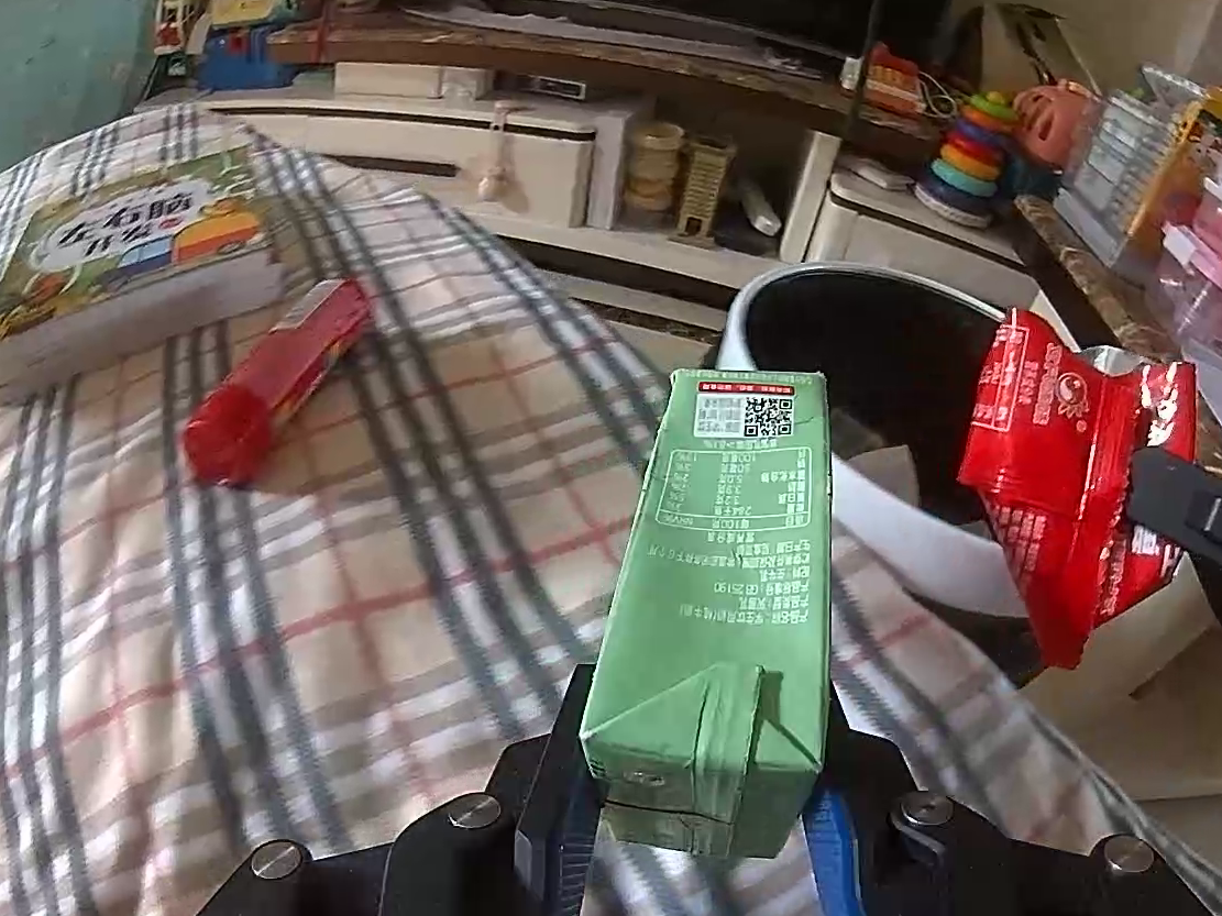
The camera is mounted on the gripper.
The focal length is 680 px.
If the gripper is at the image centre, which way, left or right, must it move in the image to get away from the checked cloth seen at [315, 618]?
Right
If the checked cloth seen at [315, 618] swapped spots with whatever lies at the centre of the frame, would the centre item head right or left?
Left
